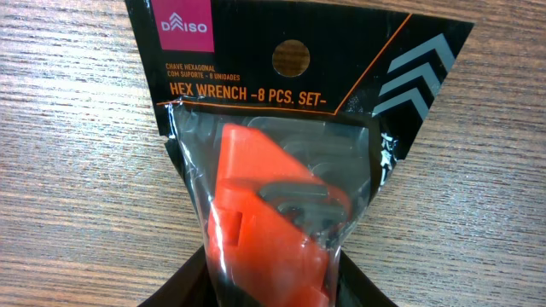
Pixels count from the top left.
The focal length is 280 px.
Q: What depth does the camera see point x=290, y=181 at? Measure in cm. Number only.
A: 7.0
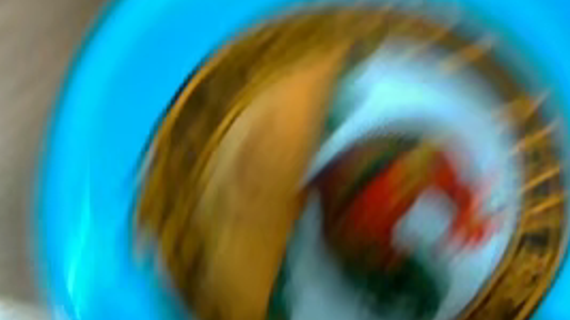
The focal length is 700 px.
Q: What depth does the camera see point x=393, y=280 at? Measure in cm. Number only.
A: 8.5
